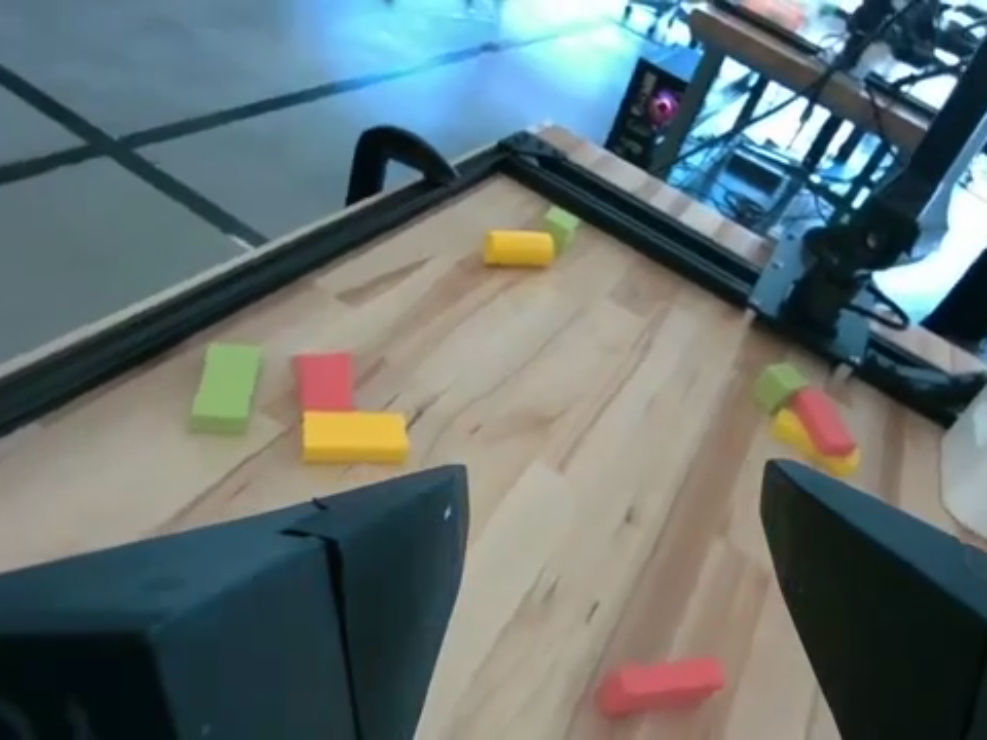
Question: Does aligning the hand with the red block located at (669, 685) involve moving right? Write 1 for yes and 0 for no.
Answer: 1

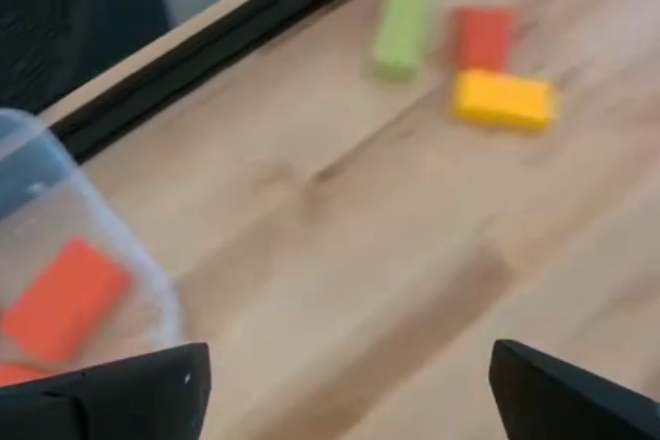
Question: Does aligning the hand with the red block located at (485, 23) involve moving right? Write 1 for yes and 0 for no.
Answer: 1

